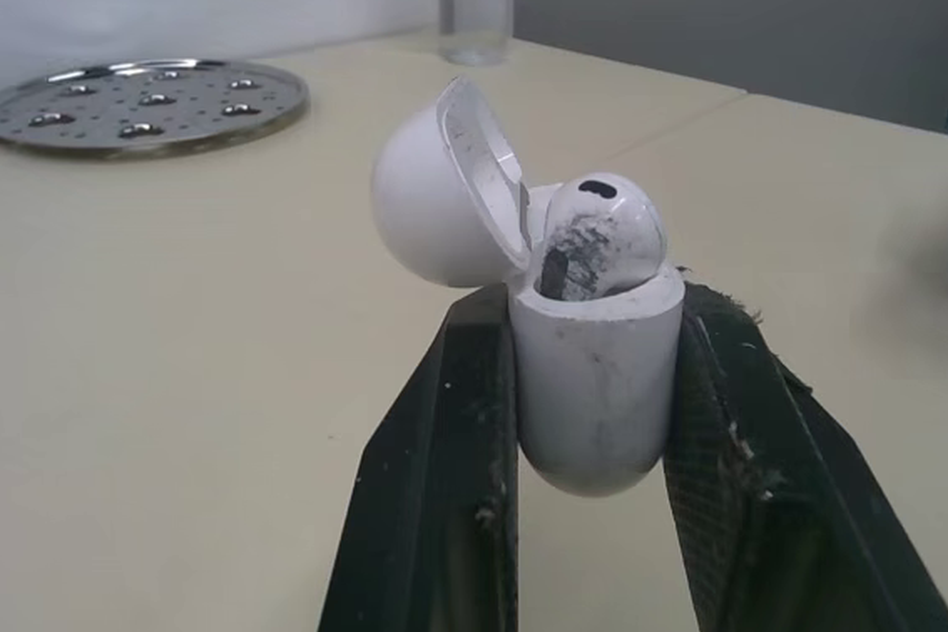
The width across the earbud @ (604, 236) works out to 0.5 inches.
The scene depth at the lid @ (448, 191) is 2.9 inches.
Edge to edge, the lid @ (448, 191) spans 0.7 inches.
